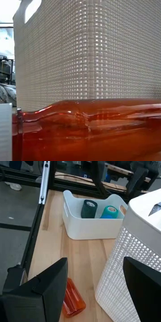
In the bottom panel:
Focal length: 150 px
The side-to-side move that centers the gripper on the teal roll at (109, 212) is 6.5cm to the right.
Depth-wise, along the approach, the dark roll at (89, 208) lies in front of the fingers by 35.7cm.
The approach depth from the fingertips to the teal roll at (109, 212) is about 35.0cm.
